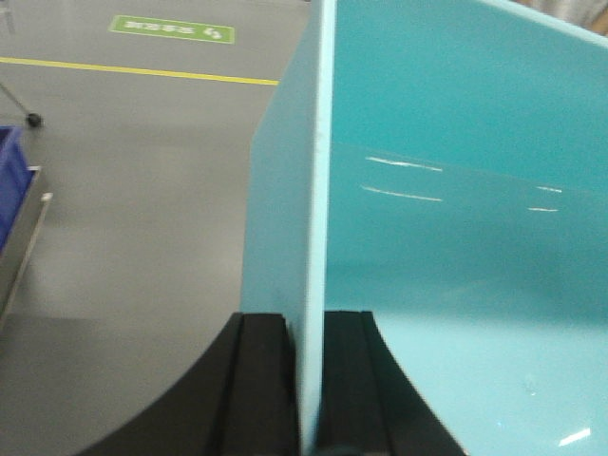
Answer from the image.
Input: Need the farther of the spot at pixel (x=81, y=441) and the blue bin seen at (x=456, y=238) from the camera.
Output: spot at pixel (x=81, y=441)
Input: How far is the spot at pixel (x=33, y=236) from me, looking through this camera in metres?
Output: 1.55
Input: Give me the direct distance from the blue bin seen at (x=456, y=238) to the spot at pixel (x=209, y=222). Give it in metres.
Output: 1.51
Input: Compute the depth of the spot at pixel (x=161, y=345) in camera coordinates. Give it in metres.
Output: 1.33
